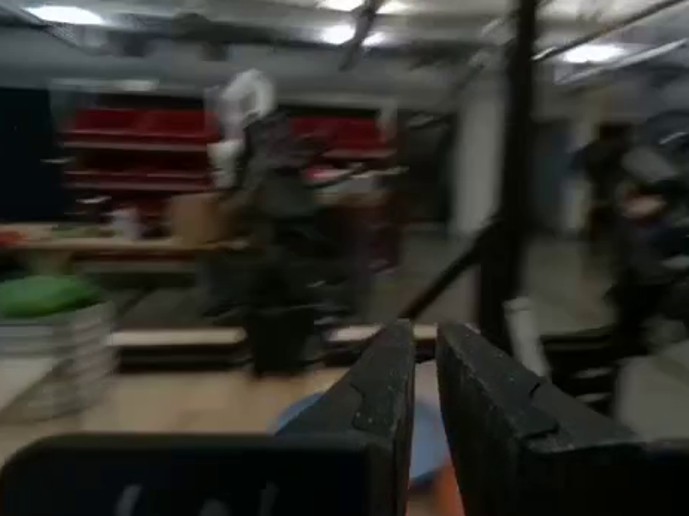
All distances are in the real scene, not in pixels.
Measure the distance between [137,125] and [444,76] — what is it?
9.109ft

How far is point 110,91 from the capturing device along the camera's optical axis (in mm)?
3991

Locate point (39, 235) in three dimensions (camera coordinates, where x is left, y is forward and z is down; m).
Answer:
(1.683, 2.820, -0.123)

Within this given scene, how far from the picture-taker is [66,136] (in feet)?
12.223

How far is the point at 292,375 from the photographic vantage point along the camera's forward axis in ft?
2.381

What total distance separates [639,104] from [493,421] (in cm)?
531.1

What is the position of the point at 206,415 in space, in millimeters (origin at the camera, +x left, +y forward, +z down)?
(170, 613, 196)

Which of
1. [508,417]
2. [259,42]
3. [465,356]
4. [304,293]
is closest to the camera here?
[508,417]

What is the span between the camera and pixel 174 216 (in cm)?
278.9

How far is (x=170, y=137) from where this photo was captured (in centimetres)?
376.9

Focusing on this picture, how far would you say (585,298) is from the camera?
11.762ft

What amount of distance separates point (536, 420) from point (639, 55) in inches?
208.50

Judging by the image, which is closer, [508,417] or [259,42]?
[508,417]

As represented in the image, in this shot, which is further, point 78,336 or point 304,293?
point 78,336

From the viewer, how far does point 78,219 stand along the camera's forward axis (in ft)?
11.215

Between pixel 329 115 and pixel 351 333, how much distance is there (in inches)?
134.85

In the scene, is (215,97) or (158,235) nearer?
(158,235)

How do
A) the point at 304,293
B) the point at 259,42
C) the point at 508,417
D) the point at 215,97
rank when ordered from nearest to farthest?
1. the point at 508,417
2. the point at 304,293
3. the point at 215,97
4. the point at 259,42

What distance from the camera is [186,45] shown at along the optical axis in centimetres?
438.0

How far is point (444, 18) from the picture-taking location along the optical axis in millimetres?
4506

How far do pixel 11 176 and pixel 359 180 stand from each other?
2577mm

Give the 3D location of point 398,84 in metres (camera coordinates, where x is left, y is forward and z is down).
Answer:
(-0.525, 4.638, -1.683)

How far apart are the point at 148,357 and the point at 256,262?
13.99 inches
